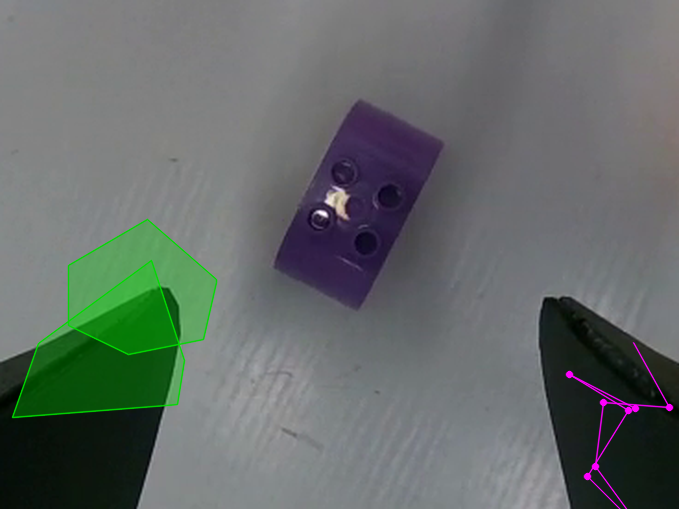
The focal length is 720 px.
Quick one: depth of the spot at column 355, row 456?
25.0 cm
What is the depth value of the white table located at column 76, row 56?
24.3 cm
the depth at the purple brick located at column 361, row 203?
22.1 cm
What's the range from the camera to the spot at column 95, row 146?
24.6 cm
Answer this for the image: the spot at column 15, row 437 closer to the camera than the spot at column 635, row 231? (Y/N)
Y
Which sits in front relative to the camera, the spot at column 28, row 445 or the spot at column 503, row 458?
The spot at column 28, row 445
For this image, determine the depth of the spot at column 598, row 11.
22.8 cm
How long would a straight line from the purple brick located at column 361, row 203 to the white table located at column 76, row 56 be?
10.9 cm
